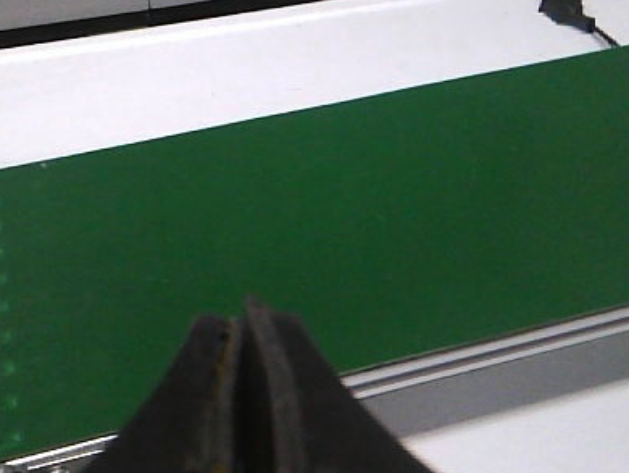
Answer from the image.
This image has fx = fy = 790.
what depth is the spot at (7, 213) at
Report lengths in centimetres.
35.1 cm
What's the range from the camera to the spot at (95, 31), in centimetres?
54.3 cm
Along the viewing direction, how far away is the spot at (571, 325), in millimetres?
336 mm
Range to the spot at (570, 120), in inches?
16.1 in
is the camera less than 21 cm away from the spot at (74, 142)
no
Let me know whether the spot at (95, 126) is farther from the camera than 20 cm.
yes
